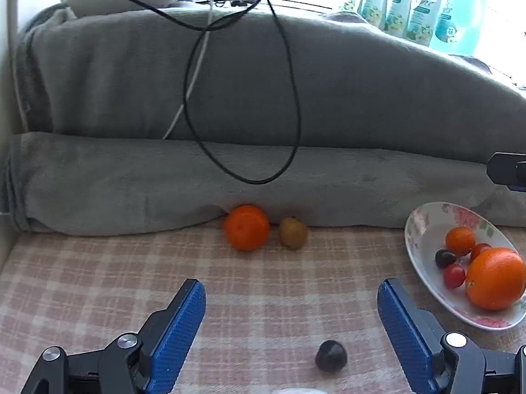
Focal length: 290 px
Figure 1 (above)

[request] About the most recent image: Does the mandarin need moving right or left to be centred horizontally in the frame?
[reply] left
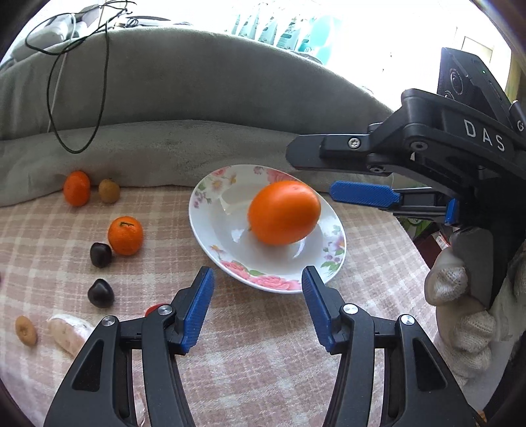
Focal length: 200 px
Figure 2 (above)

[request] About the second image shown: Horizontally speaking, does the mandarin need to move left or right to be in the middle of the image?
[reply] right
